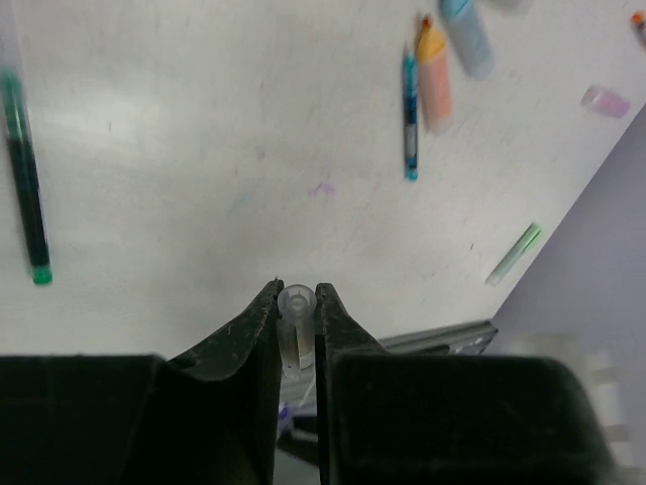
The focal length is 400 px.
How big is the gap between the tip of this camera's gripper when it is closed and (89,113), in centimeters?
14.1

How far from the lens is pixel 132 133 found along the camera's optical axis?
210 millimetres

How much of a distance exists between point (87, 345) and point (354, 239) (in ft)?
0.766

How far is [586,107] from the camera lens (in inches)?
19.99

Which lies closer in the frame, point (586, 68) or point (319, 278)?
point (319, 278)

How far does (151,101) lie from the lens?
20.6 cm

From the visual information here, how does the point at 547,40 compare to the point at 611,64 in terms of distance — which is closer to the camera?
the point at 547,40

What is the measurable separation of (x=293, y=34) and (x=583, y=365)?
785 mm

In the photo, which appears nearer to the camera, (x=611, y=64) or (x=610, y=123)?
(x=611, y=64)

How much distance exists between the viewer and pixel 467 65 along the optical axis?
322 mm

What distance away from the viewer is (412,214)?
41.1 centimetres

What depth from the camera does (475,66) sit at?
321mm

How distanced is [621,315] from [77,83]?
0.835 meters

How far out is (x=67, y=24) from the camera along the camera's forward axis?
0.558 feet

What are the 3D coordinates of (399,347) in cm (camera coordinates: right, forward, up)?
(12.4, 58.8, -14.9)

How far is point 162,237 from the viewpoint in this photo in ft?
0.839

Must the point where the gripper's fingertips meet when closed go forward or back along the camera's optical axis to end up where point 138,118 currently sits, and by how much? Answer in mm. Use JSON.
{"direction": "forward", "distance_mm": 58}

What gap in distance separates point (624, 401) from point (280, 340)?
32.23 inches

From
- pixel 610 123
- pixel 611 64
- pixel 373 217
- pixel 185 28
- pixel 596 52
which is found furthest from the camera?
pixel 610 123

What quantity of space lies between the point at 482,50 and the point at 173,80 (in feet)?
0.793

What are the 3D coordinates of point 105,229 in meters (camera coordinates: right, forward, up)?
(-0.123, 0.231, 0.010)

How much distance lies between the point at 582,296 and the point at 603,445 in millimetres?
838

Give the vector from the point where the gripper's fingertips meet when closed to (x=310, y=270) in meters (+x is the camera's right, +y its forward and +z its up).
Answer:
(0.001, 0.214, -0.005)

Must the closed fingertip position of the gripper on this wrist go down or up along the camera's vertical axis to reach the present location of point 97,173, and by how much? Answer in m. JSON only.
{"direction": "up", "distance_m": 0.056}

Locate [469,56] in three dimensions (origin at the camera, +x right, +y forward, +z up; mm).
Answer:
(123, 312, 151)

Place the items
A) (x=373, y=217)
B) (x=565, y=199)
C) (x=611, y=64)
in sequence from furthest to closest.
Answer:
(x=565, y=199) → (x=611, y=64) → (x=373, y=217)

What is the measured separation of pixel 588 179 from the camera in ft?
2.186
